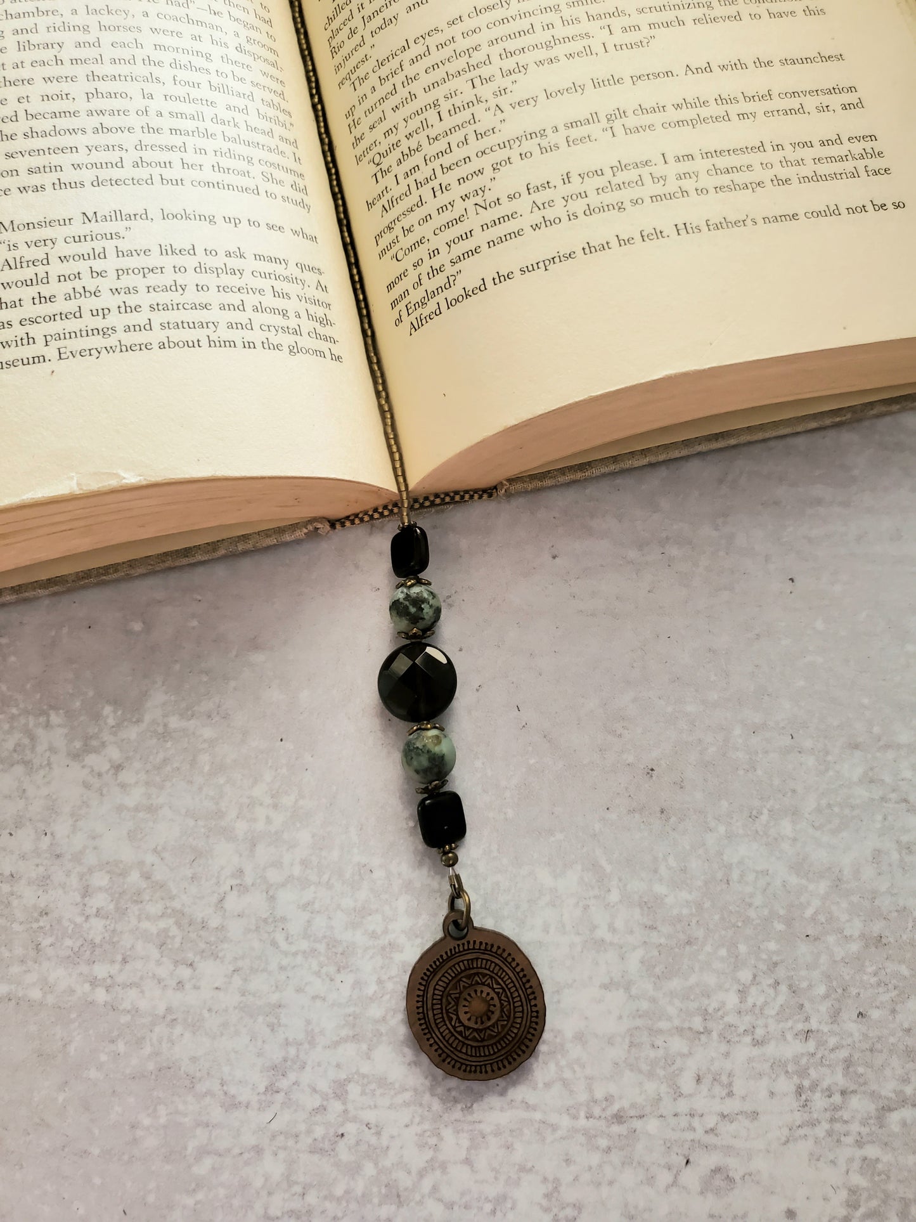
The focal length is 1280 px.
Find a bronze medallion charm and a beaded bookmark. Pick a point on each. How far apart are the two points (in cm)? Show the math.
Bronze medallion charm: at (475, 1004), depth ~ 23.6 cm
Beaded bookmark: at (466, 961), depth ~ 23.9 cm
Difference across the image ~ 0.7 cm
Depth difference = 23.9 - 23.6 = 0.3 cm
Total distance = sqrt(difference across the image**2 + depth difference**2) = sqrt(0.7**2 + 0.3**2) = 0.8 cm
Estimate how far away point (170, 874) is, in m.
0.248
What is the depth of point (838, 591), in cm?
25.9
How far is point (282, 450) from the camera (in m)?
0.240
